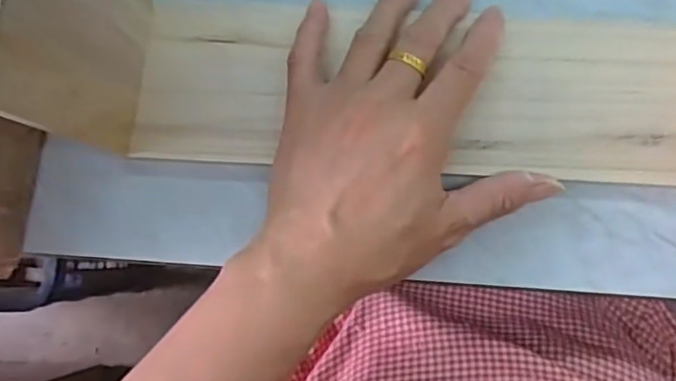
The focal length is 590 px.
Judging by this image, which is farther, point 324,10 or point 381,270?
point 324,10

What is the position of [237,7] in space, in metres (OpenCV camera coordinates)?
(-0.054, -0.101, 0.335)

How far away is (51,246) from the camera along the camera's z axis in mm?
338

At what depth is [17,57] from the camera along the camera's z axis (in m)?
0.235

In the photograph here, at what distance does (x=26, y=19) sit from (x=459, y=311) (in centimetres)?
26.0

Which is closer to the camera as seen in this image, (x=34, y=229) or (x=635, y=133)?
(x=635, y=133)

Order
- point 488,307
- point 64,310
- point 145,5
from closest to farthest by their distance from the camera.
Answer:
point 145,5 < point 488,307 < point 64,310

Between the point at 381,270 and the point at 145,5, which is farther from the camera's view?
the point at 145,5

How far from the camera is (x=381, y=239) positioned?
0.266 m

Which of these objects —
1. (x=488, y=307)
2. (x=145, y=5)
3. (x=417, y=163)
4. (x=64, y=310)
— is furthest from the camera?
(x=64, y=310)

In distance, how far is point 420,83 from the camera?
283mm

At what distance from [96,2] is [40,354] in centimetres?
90.3

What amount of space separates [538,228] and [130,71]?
0.223m

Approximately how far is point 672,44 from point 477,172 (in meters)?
0.123

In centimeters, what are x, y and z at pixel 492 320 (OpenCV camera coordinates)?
(9.3, 7.8, 34.9)

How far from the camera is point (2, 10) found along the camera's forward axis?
22.4 cm

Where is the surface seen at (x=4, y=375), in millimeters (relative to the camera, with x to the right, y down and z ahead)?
(-402, 225, 822)

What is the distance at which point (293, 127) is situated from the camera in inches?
11.57

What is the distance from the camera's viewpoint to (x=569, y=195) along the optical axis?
299mm

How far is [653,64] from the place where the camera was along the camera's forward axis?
283 millimetres

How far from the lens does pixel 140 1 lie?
320mm

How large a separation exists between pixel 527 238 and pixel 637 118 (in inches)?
3.35

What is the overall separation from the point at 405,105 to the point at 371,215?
0.053 meters
